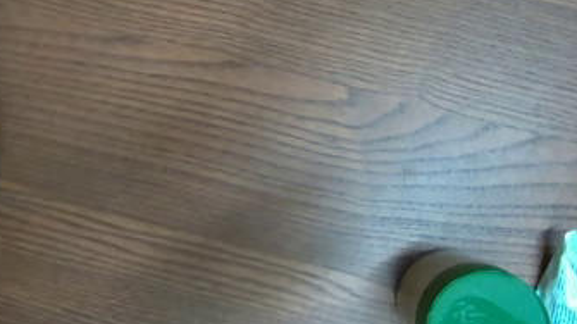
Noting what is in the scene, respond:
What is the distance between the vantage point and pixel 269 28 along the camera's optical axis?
387mm

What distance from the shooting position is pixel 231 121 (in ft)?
1.260

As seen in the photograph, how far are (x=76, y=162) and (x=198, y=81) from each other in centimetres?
10.2

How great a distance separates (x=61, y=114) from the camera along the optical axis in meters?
0.386

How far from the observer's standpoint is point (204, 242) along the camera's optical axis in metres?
0.380

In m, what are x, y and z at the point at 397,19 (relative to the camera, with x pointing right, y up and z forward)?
(0.074, 0.097, 0.385)

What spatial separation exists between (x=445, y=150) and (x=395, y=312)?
0.114 meters

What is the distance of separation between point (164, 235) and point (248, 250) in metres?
0.059

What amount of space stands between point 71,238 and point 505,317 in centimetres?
27.9

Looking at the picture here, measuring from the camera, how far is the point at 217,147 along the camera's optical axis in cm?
38.3

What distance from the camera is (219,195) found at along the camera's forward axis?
0.382 metres

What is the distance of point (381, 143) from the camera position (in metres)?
0.382

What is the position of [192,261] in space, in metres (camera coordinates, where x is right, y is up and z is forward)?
(-0.066, -0.067, 0.380)

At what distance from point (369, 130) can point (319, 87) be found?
4.5 cm

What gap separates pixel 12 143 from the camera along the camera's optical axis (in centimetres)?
38.6

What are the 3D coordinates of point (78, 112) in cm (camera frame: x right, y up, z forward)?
(-14.6, 3.4, 38.6)

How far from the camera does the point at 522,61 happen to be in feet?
1.256

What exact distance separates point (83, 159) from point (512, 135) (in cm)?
29.4
